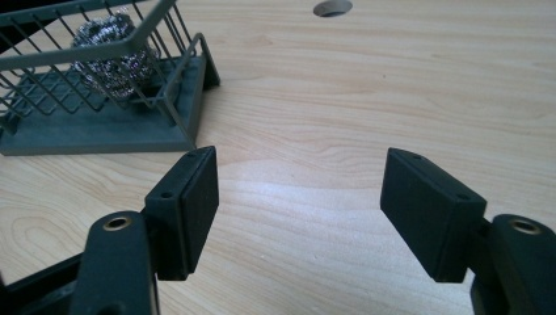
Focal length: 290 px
Q1. distance from camera to the surface at (456, 68), in centimeters?
A1. 25.4 cm

Q2. From where this photo was taken, how far away is the surface at (235, 176), in centimeters?
A2. 22.4 cm

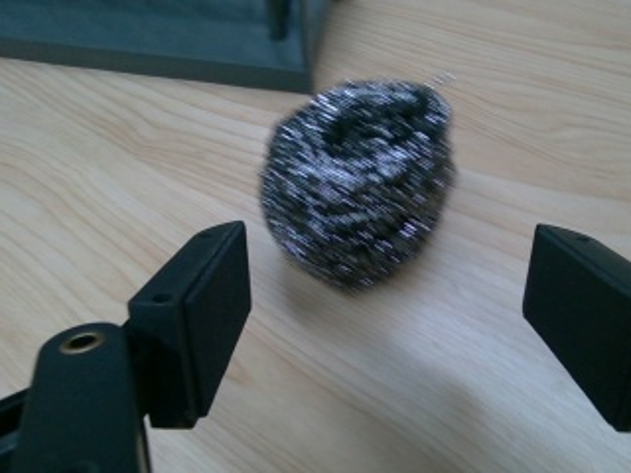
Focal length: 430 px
Q3. distance from camera to the surface at (273, 200), in centimeters?
A3. 12.5 cm

Q4. From where this photo was taken, how far away is the surface at (551, 276), in centimeters?
A4. 8.7 cm

